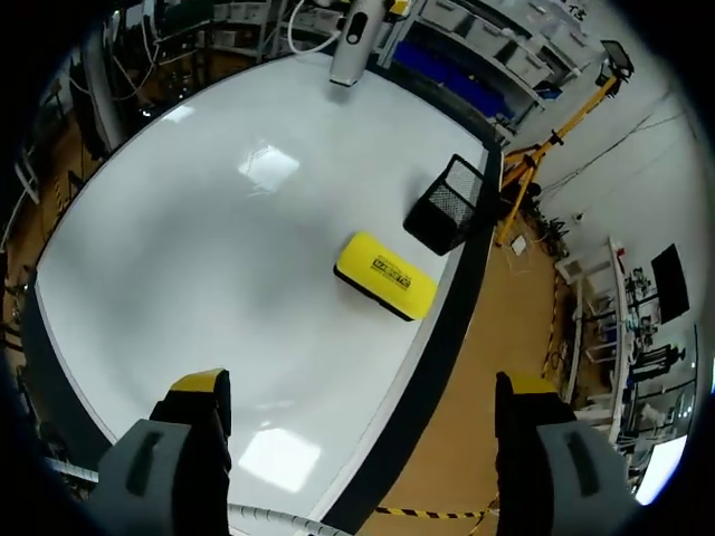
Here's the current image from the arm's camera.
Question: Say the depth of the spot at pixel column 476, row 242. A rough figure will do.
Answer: Approx. 0.35 metres.

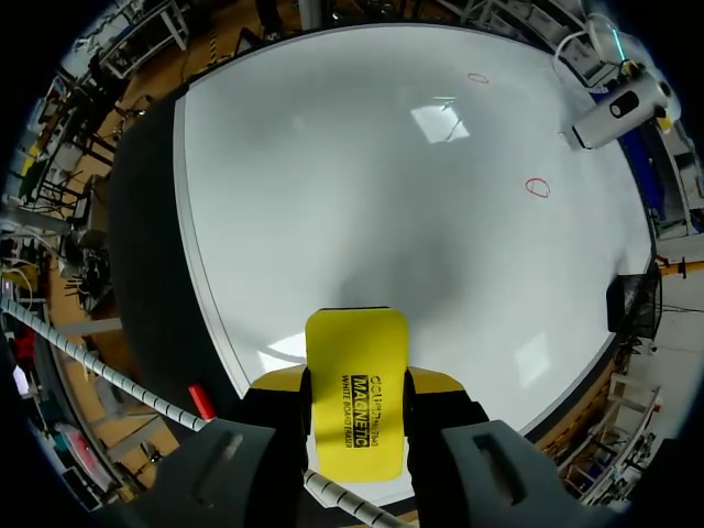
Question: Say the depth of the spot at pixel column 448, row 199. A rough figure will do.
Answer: Approx. 0.18 metres.

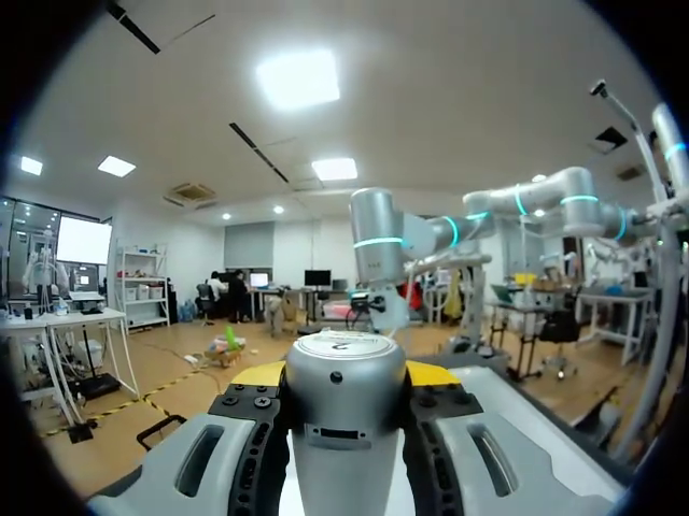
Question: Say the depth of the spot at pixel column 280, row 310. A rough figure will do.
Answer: Approx. 3.53 metres.

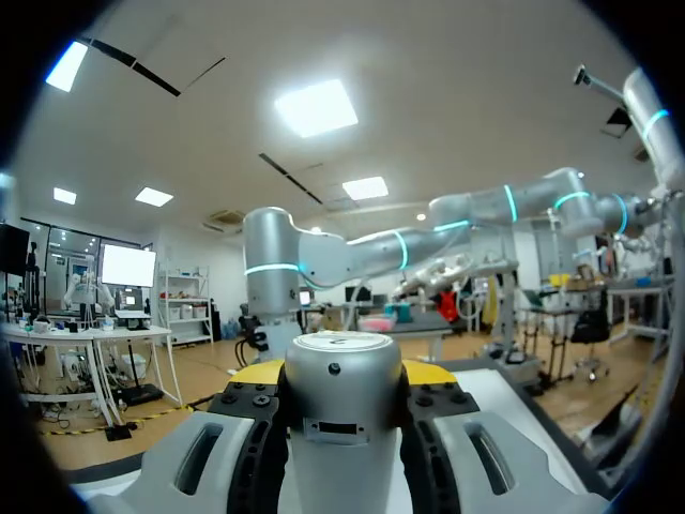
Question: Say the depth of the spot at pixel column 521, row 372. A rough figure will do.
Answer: Approx. 1.34 metres.

